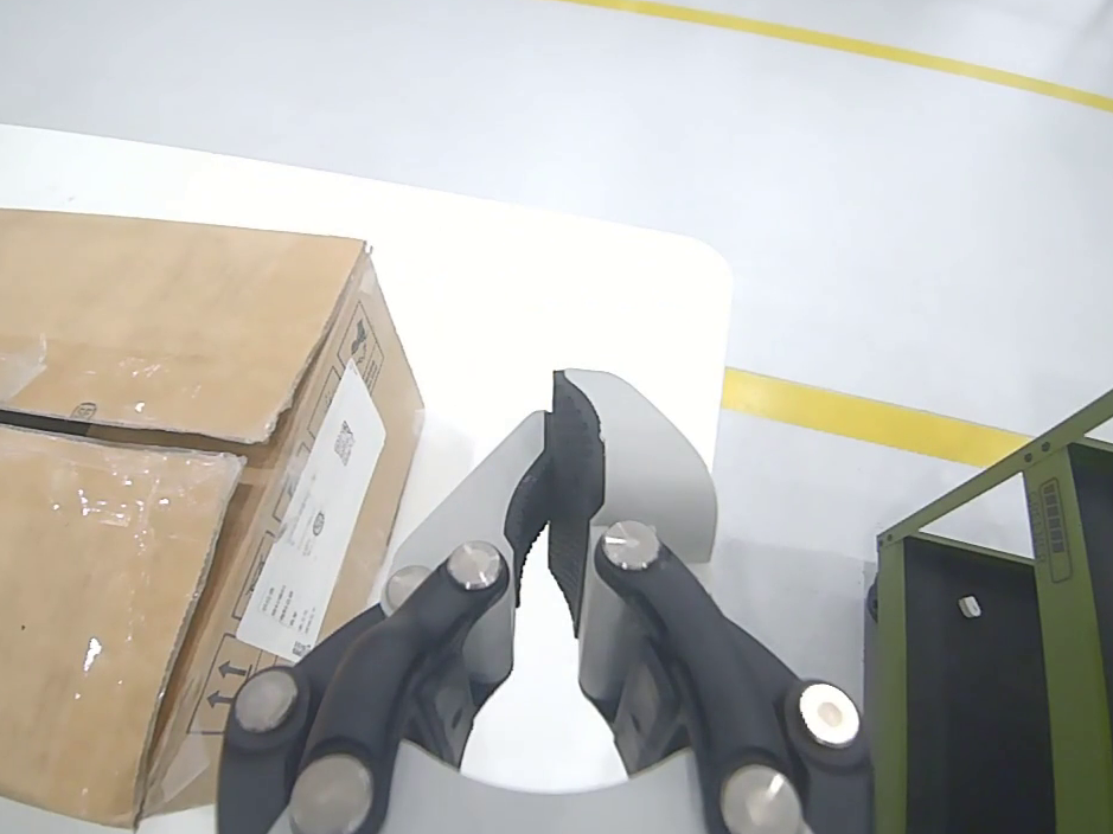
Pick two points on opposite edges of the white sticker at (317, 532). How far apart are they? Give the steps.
Real span: about 12.8 cm
Edge pixels: (270, 652), (371, 400)
Apparent span = sqrt((371 - 270)^2 + (652 - 400)^2) = 271 px
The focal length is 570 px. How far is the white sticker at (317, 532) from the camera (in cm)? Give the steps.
Distance = focal length * real span / apparent span = 570 * 12.8 / 271 = 26.9 cm
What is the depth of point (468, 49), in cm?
172.1
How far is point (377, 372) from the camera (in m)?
0.31
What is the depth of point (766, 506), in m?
1.04
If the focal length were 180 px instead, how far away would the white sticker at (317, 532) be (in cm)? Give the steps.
Distance = focal length * real span / apparent span = 180 * 12.8 / 271 = 8.5 cm
